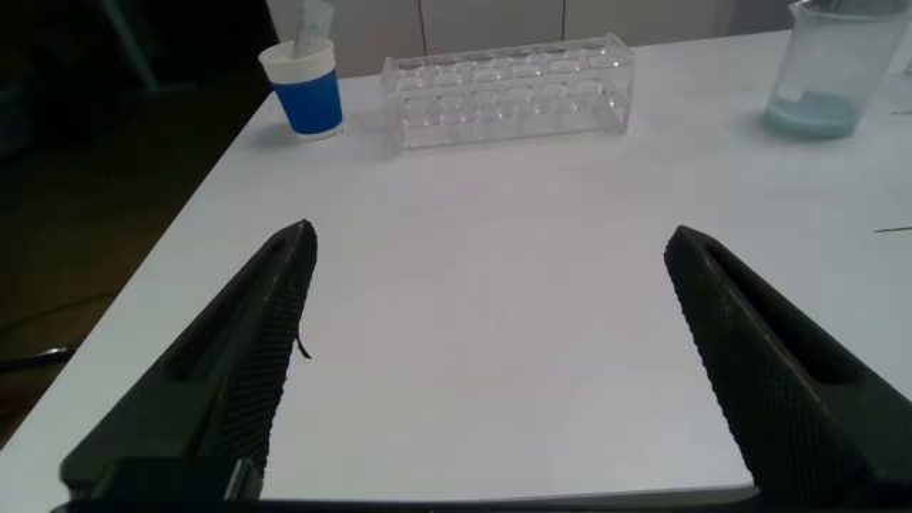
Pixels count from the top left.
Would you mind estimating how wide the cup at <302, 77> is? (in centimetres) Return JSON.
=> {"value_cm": 6.4}
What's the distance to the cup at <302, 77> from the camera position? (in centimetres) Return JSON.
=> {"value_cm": 46.8}
